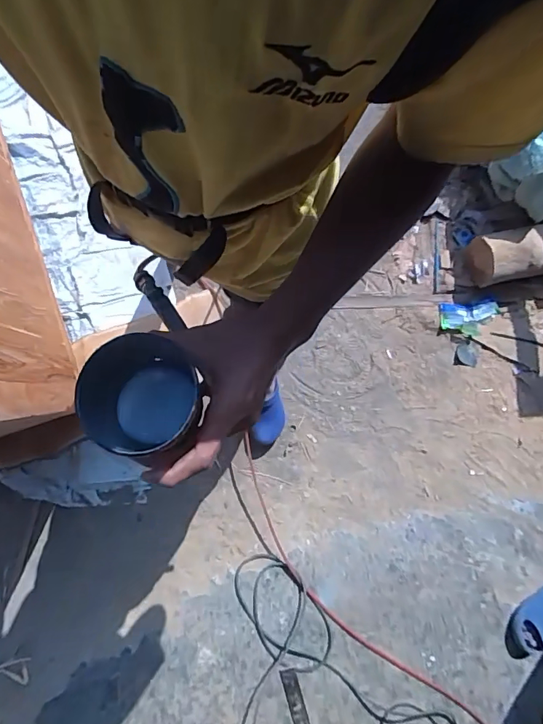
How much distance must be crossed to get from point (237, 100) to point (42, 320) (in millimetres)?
984

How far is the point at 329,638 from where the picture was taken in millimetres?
1231

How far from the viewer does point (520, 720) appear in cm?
126.5

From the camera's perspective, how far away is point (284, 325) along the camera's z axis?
0.391m

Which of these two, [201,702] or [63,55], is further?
[201,702]

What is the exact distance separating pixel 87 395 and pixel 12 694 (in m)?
1.387

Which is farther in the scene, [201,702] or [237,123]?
[201,702]

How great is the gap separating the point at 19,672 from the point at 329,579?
899 mm

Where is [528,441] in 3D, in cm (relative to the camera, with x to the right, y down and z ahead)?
(73.6, 22.7, 137.3)

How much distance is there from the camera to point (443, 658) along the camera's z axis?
125.3 cm

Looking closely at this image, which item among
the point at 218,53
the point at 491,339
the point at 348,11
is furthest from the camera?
the point at 491,339

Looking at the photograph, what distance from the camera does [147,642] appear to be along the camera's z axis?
122.4 centimetres

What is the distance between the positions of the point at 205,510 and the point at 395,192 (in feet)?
3.733

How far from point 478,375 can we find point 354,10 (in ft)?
4.437

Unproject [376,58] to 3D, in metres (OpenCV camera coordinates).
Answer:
(0.052, -0.154, 0.229)

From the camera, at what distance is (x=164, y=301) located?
399 millimetres

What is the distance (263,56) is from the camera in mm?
224

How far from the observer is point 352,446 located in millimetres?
1384

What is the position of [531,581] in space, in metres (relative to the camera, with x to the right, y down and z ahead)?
(0.691, 0.588, 1.284)

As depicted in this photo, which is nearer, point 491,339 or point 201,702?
point 201,702

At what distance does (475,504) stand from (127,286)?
1214 mm

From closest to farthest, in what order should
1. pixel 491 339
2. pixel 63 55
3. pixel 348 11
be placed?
1. pixel 348 11
2. pixel 63 55
3. pixel 491 339

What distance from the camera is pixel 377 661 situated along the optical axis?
1.239 metres
